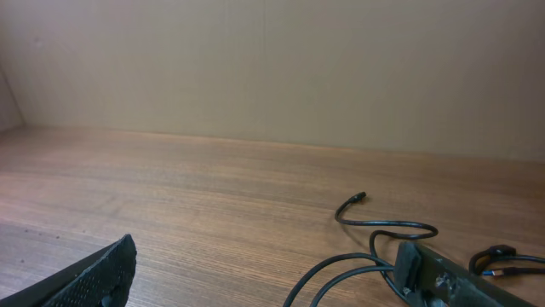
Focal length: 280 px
* **lens-to-point at (539, 213) distance:** 40 centimeters
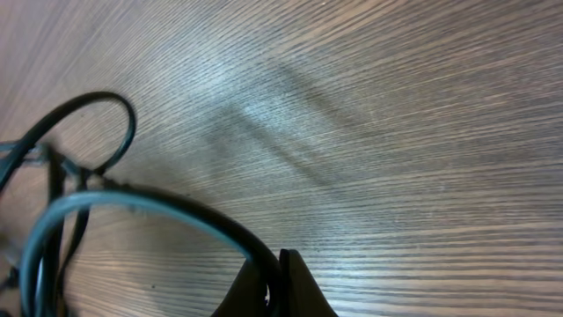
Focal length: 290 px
* **lens-to-point at (354, 215) distance:** 18 centimeters
